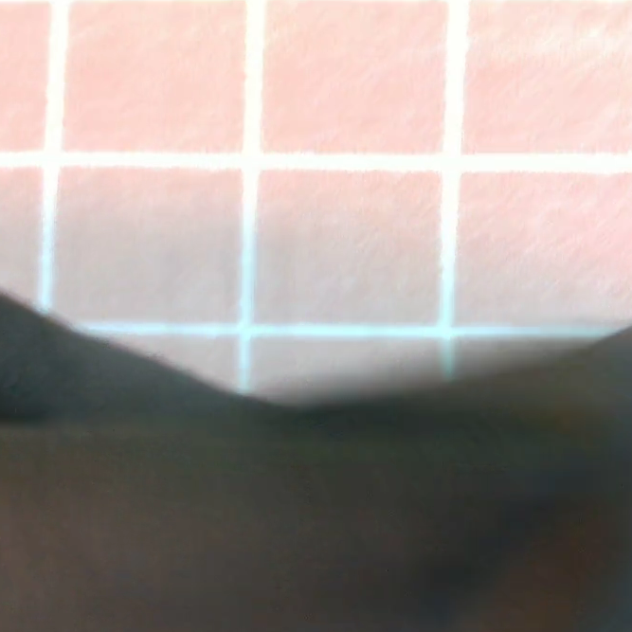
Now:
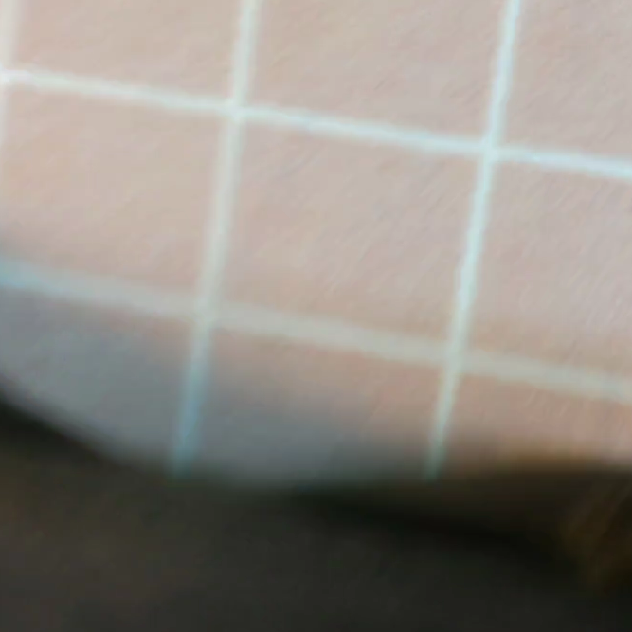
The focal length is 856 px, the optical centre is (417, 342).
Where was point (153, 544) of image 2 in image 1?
out of view
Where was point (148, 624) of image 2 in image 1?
out of view
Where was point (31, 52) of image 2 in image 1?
out of view
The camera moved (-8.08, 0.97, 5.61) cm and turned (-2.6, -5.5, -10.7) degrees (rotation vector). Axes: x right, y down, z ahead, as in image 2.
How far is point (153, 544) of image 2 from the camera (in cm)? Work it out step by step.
Match in image 1: out of view, so can't triangulate
Estimated depth ≈ 15.2 cm
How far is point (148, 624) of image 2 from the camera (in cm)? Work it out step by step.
Match in image 1: out of view, so can't triangulate
Estimated depth ≈ 15.1 cm
